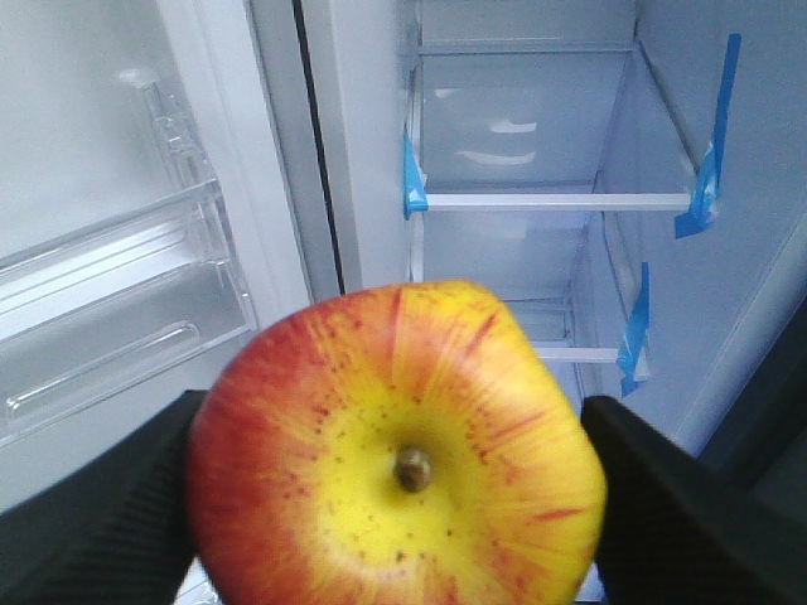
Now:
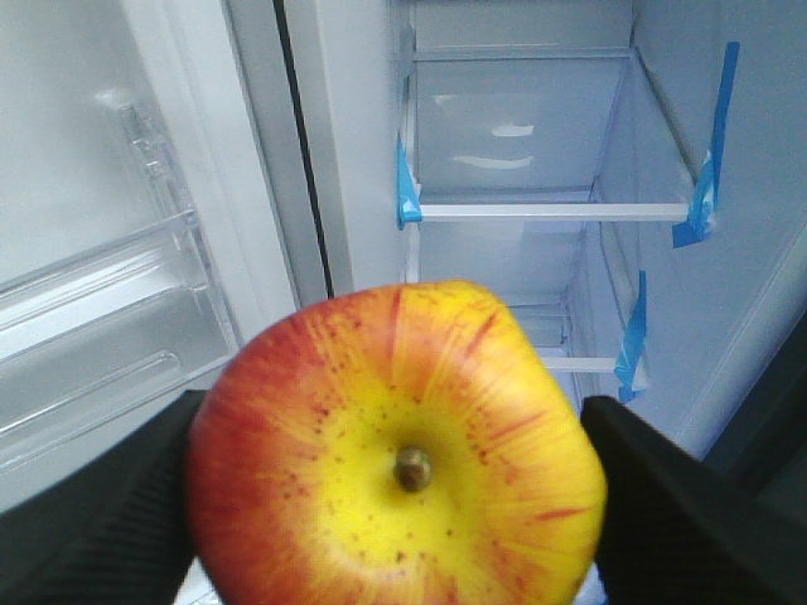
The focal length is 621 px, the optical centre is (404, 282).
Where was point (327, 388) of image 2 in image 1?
moved
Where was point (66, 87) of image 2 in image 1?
[92, 65]
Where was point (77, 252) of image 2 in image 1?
[99, 228]
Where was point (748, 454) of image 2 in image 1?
[747, 440]
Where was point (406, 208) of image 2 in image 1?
[412, 198]
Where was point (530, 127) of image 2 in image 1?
[533, 122]
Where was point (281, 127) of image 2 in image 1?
[295, 110]
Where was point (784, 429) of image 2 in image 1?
[783, 414]
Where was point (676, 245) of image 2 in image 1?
[678, 235]
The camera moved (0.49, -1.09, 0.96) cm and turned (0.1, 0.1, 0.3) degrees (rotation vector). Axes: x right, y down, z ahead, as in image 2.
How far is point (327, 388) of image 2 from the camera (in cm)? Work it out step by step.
Same point in image 1: it moved, so can't triangulate
Depth by eye: about 9.2 cm
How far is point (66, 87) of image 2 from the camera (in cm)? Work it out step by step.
Same point in image 1: (92, 65)
Lens distortion: small
Without the rotation = (92, 65) rotated by (-0.1, -0.1, -0.3) degrees = (90, 68)
Parallax in x = 90 - 66 = 24 px
Pixels from centre = 90 - 404 = -314 px
Depth = (focal length * move right - pixels from centre * move ahead) / parallax = (621 * 0.49 - (-314) * 0.96) / 24 = (304.29 - (-301.44)) / 24 = 605.73 / 24 = 25.2 cm
